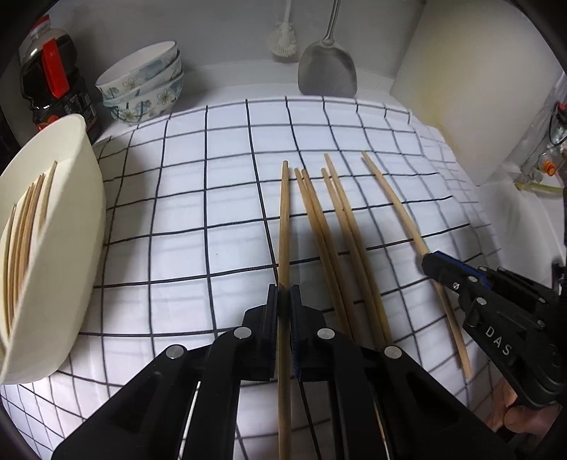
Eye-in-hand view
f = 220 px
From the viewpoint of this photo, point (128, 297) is 12.9 centimeters away.
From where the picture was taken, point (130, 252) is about 14.5 centimeters away.
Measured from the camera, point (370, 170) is 21.4 centimeters away.
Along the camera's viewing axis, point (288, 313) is 12.0 centimeters out.
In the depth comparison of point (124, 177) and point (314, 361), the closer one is point (314, 361).
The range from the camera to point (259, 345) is 7.4 centimeters.
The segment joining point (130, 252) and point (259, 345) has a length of 13.9 centimeters.
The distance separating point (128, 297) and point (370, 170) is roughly 25.5 centimeters.
